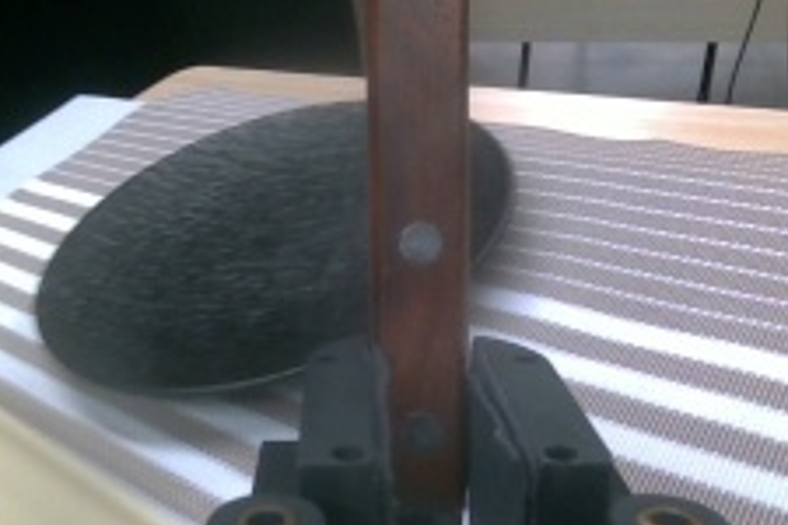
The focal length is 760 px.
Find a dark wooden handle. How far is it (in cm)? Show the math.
Position in the image: (408, 43)
Edge pixels: (372, 223), (467, 223)
Span in pixels = 467 - 372 = 95 px
Physical span ≈ 1.1 cm
Depth = focal length × physical span / span in pixels = 760 × 1.1 / 95 = 8.8 cm
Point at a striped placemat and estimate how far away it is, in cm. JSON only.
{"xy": [695, 271], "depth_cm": 26.8}
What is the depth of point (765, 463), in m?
0.205
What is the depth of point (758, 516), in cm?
19.4
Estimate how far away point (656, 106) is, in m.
0.401
